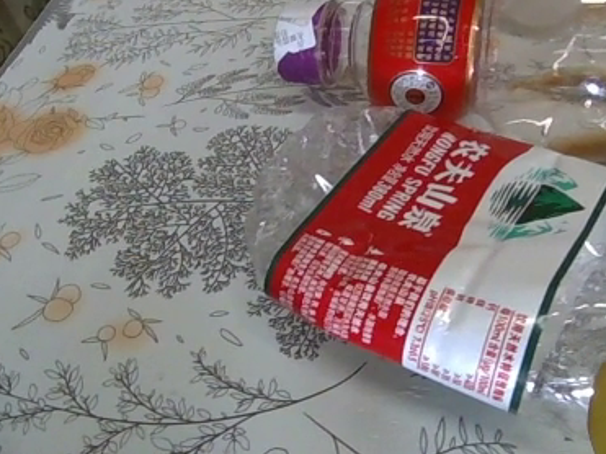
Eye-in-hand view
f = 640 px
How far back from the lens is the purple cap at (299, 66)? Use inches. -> The purple cap at (299, 66) sits about 9.5 inches away.
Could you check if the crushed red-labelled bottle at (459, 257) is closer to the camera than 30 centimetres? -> yep
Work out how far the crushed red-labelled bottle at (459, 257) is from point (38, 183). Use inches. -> I get 7.1 inches.
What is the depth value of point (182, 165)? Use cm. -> The depth is 25.0 centimetres.
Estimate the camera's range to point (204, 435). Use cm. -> 18.1 centimetres or so.
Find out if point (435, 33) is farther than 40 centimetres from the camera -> nope
